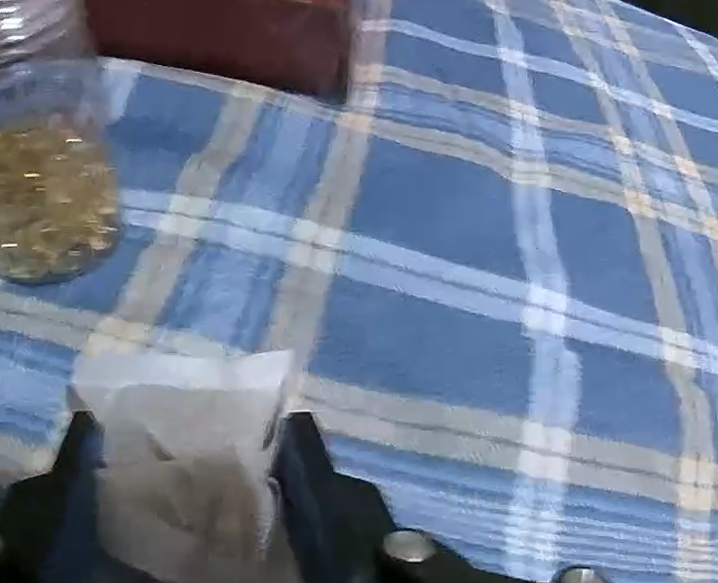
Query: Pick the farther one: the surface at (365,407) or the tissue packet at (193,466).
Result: the surface at (365,407)
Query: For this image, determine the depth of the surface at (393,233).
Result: 17.1 cm
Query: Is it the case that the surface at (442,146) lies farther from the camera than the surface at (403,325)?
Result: yes
